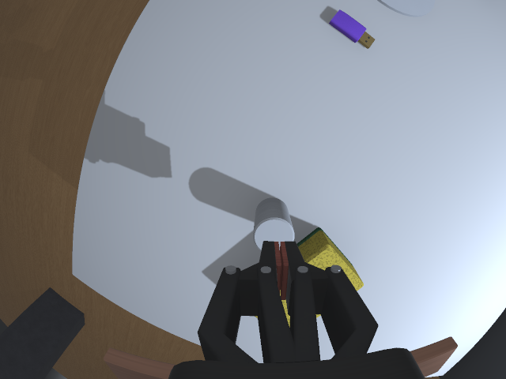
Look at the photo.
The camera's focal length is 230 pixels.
TCP correction for the plug:
right: 2.6 inches, up: 6.5 inches
the plug depth:
6.1 inches
fingertips to the cylinder along approach axis:
1.2 inches
claw alignment to the spot at pixel (400,82):
right: 4.7 inches, up: 4.8 inches
fingertip move to the spot at pixel (251,139) (L/R, U/D, F/B):
left: 0.7 inches, up: 2.5 inches, forward: 3.2 inches
lateral and vertical fingertip move to the cylinder:
left: 0.1 inches, up: 0.4 inches
jaw tips to the spot at pixel (400,82) forward along the tool axis:
3.2 inches
